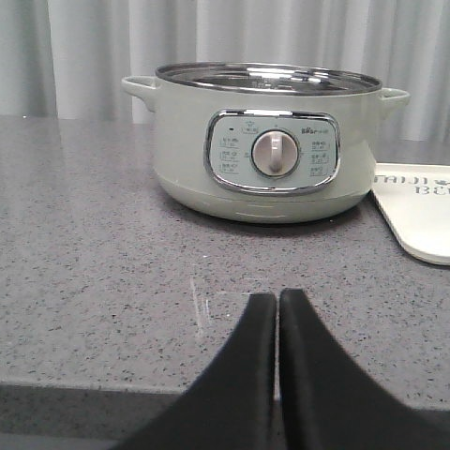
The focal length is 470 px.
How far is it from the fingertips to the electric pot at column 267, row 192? Close to 286mm.
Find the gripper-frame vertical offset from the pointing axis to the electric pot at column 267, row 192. You'd move 66mm down.
